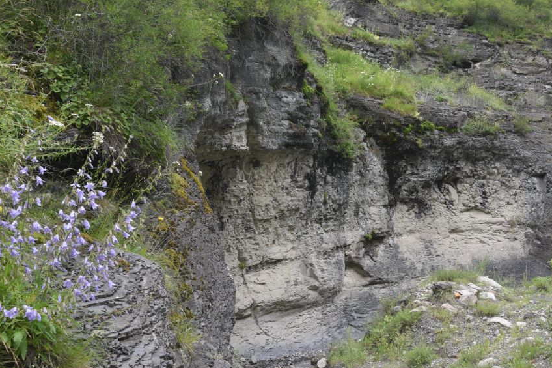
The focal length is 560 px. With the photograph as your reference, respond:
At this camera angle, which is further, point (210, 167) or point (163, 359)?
point (210, 167)

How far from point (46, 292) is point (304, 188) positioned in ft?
31.1

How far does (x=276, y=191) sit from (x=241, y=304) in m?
2.52

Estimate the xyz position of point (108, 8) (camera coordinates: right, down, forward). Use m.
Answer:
(-1.80, -1.89, 6.06)

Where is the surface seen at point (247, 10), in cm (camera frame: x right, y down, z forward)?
(-55, -338, 1086)

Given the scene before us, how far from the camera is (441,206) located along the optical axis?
15749 millimetres

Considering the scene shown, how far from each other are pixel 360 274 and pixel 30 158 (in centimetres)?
1111

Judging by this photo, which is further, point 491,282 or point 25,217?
point 491,282

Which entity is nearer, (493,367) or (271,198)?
(493,367)

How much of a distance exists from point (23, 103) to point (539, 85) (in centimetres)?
1972

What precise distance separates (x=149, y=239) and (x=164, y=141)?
1235 millimetres

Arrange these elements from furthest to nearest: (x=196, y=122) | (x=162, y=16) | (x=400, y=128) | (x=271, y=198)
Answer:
1. (x=400, y=128)
2. (x=271, y=198)
3. (x=196, y=122)
4. (x=162, y=16)

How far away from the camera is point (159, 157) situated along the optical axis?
6454mm

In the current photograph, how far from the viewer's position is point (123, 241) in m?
5.08

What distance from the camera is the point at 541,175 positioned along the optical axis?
16411 mm

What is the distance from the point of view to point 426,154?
15204 millimetres

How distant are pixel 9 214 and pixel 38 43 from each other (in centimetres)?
254

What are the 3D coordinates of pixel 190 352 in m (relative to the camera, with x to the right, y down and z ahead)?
(-0.87, 1.71, 5.88)

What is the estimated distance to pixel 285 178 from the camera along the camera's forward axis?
41.2ft

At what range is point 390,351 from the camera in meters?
11.1

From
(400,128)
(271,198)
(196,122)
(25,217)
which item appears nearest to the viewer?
(25,217)

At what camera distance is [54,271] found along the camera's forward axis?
3.84 metres

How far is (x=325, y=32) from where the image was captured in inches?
695
